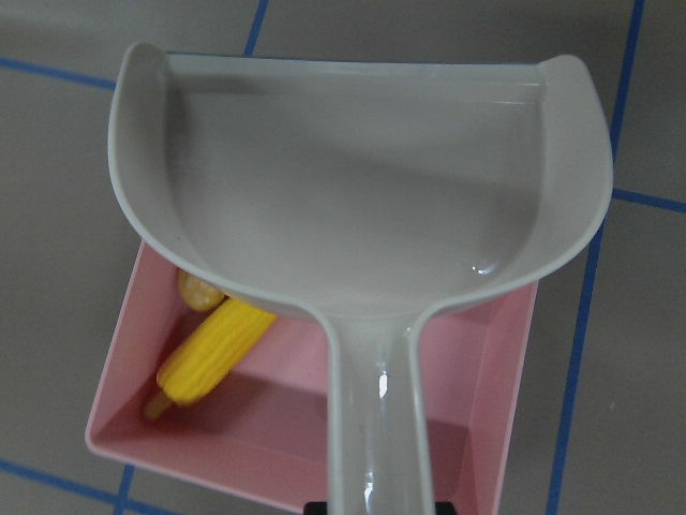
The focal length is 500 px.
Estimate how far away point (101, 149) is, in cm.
54.0
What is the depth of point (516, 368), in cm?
37.8
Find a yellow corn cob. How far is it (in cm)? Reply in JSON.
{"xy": [220, 342], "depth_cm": 46.4}
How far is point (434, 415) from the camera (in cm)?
46.6
